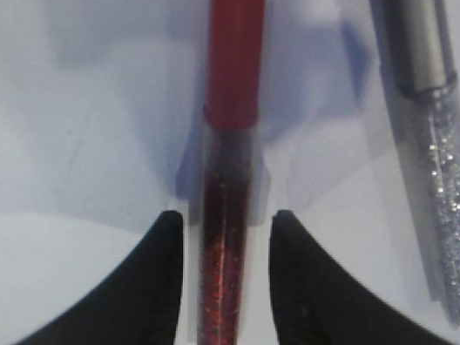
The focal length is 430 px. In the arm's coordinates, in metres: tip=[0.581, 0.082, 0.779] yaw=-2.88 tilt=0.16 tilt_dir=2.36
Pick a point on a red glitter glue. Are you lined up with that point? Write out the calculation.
Red glitter glue: pixel (226, 195)
Going straight down, the gripper lands at: (226, 241)
Offset right in the picture ≈ 0.000 m
Offset up in the picture ≈ 0.016 m
Picture right, in the arm's axes = (cos(yaw), sin(yaw)) = (cos(-2.88), sin(-2.88)) = (-0.966, -0.259)
Picture up, in the arm's axes = (-sin(yaw), cos(yaw)) = (0.259, -0.966)
Move = offset right × picture right + offset up × picture up = 0.000 × (-0.966, -0.259) + 0.016 × (0.259, -0.966) = (0.004, -0.015) m
Goal = tip + move = (0.581, 0.082) + (0.004, -0.015) = (0.585, 0.067) m
Distance to move = √(0.004² + (-0.015)²) = 0.016 m
Lined up (within 0.02 m)? 0.016 < 0.02, so yes
